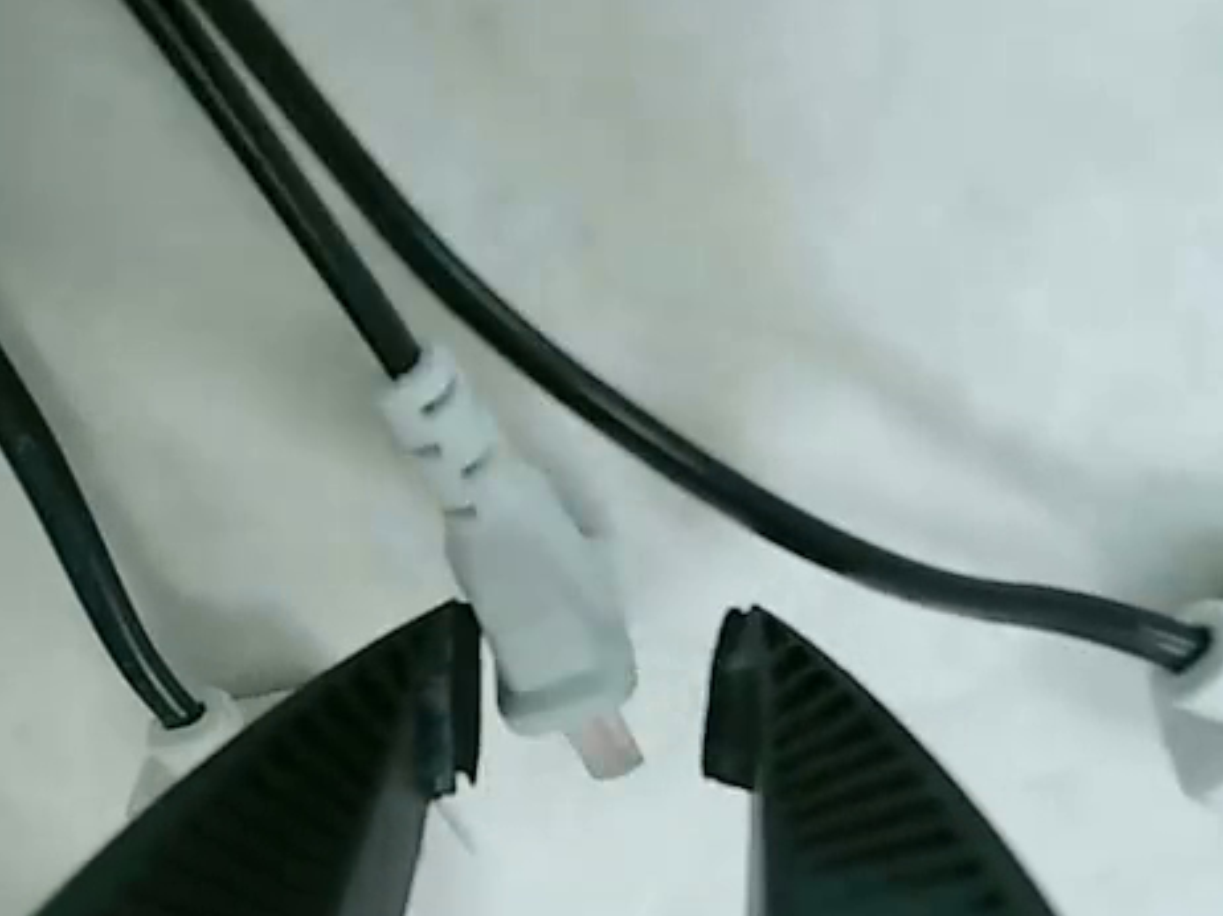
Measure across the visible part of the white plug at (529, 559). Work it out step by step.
Real size ≈ 1.5 cm
Endpoints: (460, 587), (591, 536)
Apparent size = √((591 - 460)² + (587 - 536)²) = 141 px
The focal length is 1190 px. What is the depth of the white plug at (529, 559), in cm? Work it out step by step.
Distance = focal length × real size / apparent size = 1190 × 1.5 / 141 = 12.7 cm
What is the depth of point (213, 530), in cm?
14.0
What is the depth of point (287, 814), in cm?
9.9
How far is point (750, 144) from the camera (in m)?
0.102
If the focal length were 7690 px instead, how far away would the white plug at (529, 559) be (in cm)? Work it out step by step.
Distance = focal length × real size / apparent size = 7690 × 1.5 / 141 = 81.8 cm
